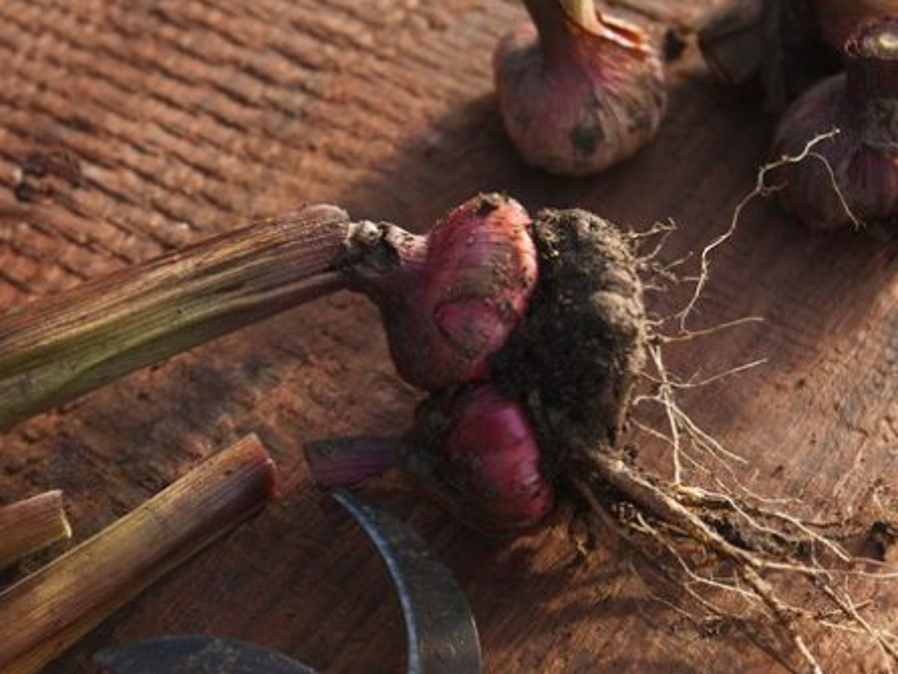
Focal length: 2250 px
1. For my lab report, what is the width of the clump of soil?
0.9 in
2. Using depth, how far is the clump of soil at (x=578, y=337) from the pink bulb skin at (x=460, y=292)?
0.9 in
3. What is the longest measurement of the clump of soil?
Options: 0.9 in | 1.8 in | 0.4 in
1.8 in
4. Depth of the brown bulb at (x=878, y=137) from the viewer?
Options: 16.4 in | 22.9 in
16.4 in
5. Along whichever side is longest, how long is the pink bulb skin at (x=460, y=292)?
Options: 0.8 in | 1.4 in | 0.5 in
1.4 in
